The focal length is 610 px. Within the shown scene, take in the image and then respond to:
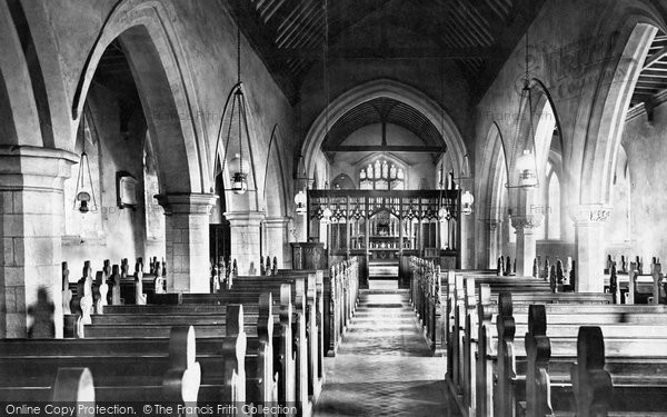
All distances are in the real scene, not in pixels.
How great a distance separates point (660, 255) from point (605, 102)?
21.1 ft

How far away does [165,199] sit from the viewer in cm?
845

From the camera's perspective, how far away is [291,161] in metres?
16.2

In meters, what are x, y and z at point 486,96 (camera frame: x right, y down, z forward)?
(3.61, -2.65, 14.49)

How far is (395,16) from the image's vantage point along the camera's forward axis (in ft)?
50.6

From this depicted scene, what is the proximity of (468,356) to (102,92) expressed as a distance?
410 inches

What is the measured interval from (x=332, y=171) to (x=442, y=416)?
23133 millimetres

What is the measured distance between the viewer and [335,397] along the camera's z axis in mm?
5625

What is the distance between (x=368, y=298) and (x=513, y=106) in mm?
5275

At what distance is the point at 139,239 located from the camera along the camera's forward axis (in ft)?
44.4

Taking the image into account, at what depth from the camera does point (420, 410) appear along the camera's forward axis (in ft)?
17.1

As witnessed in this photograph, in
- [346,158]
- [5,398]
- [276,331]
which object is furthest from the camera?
[346,158]

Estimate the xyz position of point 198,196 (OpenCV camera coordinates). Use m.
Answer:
(-1.84, -0.17, 8.37)

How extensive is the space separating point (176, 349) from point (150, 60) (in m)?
6.42

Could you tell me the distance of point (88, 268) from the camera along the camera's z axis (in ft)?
22.9

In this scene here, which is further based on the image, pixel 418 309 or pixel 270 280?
pixel 418 309

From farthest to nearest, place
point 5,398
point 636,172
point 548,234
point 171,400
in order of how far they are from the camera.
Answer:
point 548,234
point 636,172
point 5,398
point 171,400

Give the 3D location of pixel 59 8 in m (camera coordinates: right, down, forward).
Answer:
(-2.13, -1.56, 4.79)

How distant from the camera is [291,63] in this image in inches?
582

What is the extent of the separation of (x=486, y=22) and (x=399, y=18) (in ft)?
12.1

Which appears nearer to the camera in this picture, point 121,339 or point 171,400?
point 171,400

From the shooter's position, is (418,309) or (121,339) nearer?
(121,339)

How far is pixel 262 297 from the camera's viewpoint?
2998 millimetres
